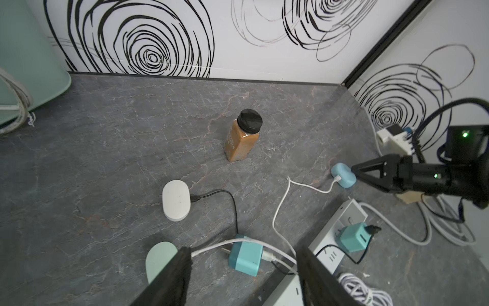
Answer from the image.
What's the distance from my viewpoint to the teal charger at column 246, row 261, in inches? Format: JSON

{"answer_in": 9.8}

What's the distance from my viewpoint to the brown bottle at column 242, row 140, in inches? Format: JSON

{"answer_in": 11.8}

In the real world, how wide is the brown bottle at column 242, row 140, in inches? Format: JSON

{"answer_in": 2.0}

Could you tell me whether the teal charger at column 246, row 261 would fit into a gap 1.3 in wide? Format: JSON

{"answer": false}

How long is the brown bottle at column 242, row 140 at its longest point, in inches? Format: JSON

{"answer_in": 4.3}

